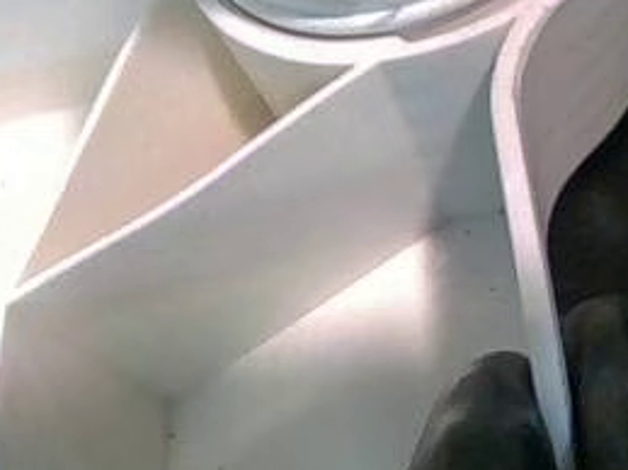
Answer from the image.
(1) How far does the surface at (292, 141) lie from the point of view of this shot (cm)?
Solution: approximately 12.5 cm
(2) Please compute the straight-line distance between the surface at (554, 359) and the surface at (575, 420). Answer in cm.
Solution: approximately 0.6 cm
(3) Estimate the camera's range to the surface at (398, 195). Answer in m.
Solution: approximately 0.139 m
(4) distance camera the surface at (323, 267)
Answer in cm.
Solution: approximately 14.8 cm
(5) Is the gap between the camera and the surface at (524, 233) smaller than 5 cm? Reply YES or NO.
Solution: NO
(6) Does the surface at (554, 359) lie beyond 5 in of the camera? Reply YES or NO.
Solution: NO
